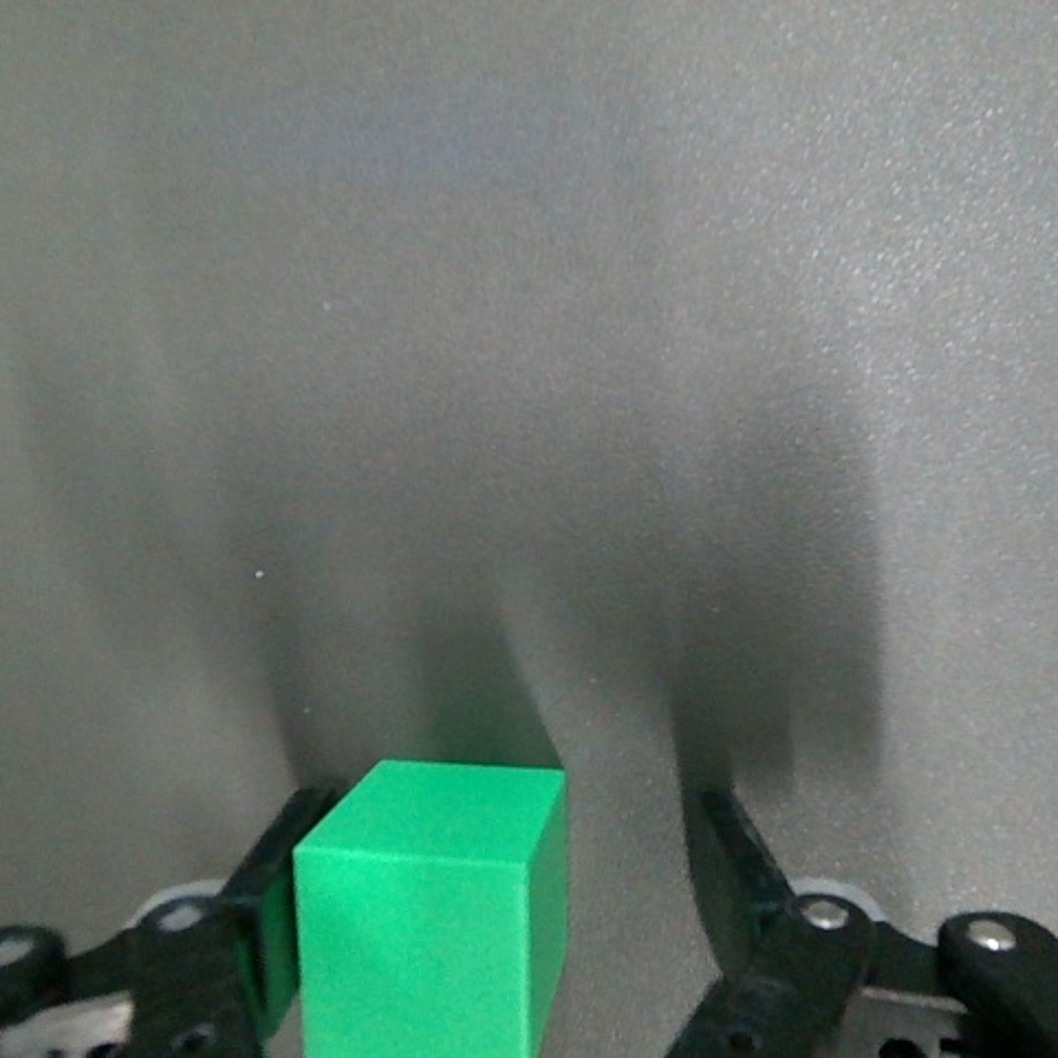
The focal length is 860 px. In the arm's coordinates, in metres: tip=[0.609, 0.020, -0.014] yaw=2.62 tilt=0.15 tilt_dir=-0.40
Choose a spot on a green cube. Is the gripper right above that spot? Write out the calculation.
Green cube: at (430, 918)
Going straight down, the gripper lands at: (519, 861)
Offset right in the image ≈ -0.003 m
Offset up in the image ≈ 0.012 m (as if seen from straight overhead; perspective puts the point's pixel below the landing spot)
Image right, in the arm's axes = (cos(yaw), sin(yaw)) = (cos(2.62), sin(2.62)) = (-0.867, 0.498)
Image up, in the arm's axes = (-sin(yaw), cos(yaw)) = (-0.498, -0.867)
Move = offset right * image right + offset up * image up = -0.003 * (-0.867, 0.498) + 0.012 * (-0.498, -0.867) = (-0.003, -0.012) m
New position = tip + move = (0.609, 0.020) + (-0.003, -0.012) = (0.606, 0.008) m
Length of the move = sqrt((-0.003)^2 + (-0.012)^2) = 0.012 m
Lined up (within 0.02 m)? 0.012 < 0.02, so yes
